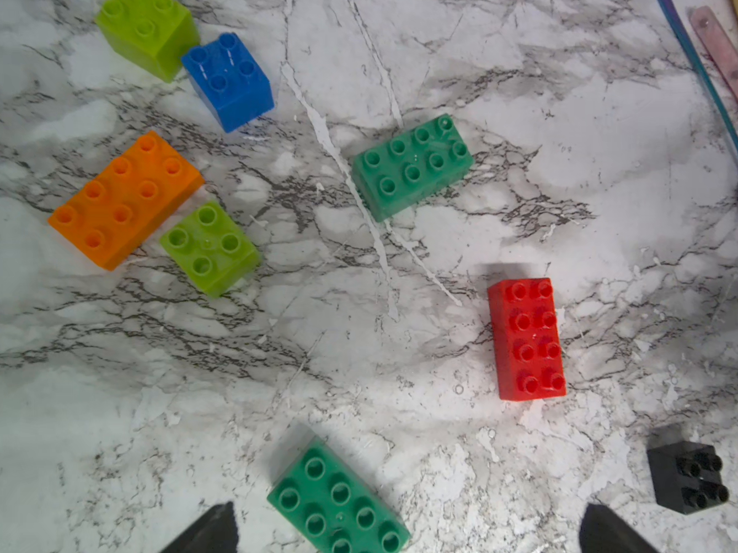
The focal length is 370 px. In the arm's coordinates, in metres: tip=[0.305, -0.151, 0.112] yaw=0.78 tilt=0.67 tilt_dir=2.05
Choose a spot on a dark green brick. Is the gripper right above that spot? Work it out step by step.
Dark green brick: pixel (338, 514)
Spot straight below the gripper: (357, 450)
Gap right in the image: about -0.010 m
Gap up in the image: about -0.023 m
Image right, in the arm's axes = (cos(yaw), sin(yaw)) = (cos(0.78), sin(0.78)) = (0.711, 0.703)
Image up, in the arm's axes = (-sin(yaw), cos(yaw)) = (-0.703, 0.711)
Move = gap right * image right + gap up * image up = -0.010 * (0.711, 0.703) + (-0.023) * (-0.703, 0.711) = (0.009, -0.023) m
New position = tip + move = (0.305, -0.151) + (0.009, -0.023) = (0.314, -0.174) m
Length of the move = sqrt(0.009^2 + (-0.023)^2) = 0.025 m
Lined up (within 0.02 m)? 0.025 >= 0.02, so no
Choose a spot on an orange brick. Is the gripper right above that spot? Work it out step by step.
Orange brick: pixel (126, 199)
Spot straight below the gripper: (357, 450)
Gap right in the image: about -0.114 m
Gap up in the image: about 0.115 m
Image right, in the arm's axes = (cos(yaw), sin(yaw)) = (cos(0.78), sin(0.78)) = (0.711, 0.703)
Image up, in the arm's axes = (-sin(yaw), cos(yaw)) = (-0.703, 0.711)
Move = gap right * image right + gap up * image up = -0.114 * (0.711, 0.703) + 0.115 * (-0.703, 0.711) = (-0.162, 0.002) m
New position = tip + move = (0.305, -0.151) + (-0.162, 0.002) = (0.143, -0.149) m
Length of the move = sqrt((-0.162)^2 + 0.002^2) = 0.162 m
Lined up (within 0.02 m)? 0.162 >= 0.02, so no
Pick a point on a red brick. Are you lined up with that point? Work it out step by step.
Red brick: pixel (525, 340)
Spot straight below the gripper: (357, 450)
Gap right in the image: about 0.089 m
Gap up in the image: about 0.054 m
Image right, in the arm's axes = (cos(yaw), sin(yaw)) = (cos(0.78), sin(0.78)) = (0.711, 0.703)
Image up, in the arm's axes = (-sin(yaw), cos(yaw)) = (-0.703, 0.711)
Move = gap right * image right + gap up * image up = 0.089 * (0.711, 0.703) + 0.054 * (-0.703, 0.711) = (0.025, 0.101) m
New position = tip + move = (0.305, -0.151) + (0.025, 0.101) = (0.330, -0.050) m
Length of the move = sqrt(0.025^2 + 0.101^2) = 0.104 m
Lined up (within 0.02 m)? 0.104 >= 0.02, so no
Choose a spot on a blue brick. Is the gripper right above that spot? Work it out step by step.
Blue brick: pixel (229, 81)
Spot straight below the gripper: (357, 450)
Gap right in the image: about -0.070 m
Gap up in the image: about 0.171 m
Image right, in the arm's axes = (cos(yaw), sin(yaw)) = (cos(0.78), sin(0.78)) = (0.711, 0.703)
Image up, in the arm's axes = (-sin(yaw), cos(yaw)) = (-0.703, 0.711)
Move = gap right * image right + gap up * image up = -0.070 * (0.711, 0.703) + 0.171 * (-0.703, 0.711) = (-0.170, 0.072) m
New position = tip + move = (0.305, -0.151) + (-0.170, 0.072) = (0.135, -0.079) m
Length of the move = sqrt((-0.170)^2 + 0.072^2) = 0.185 m
Lined up (within 0.02 m)? 0.185 >= 0.02, so no
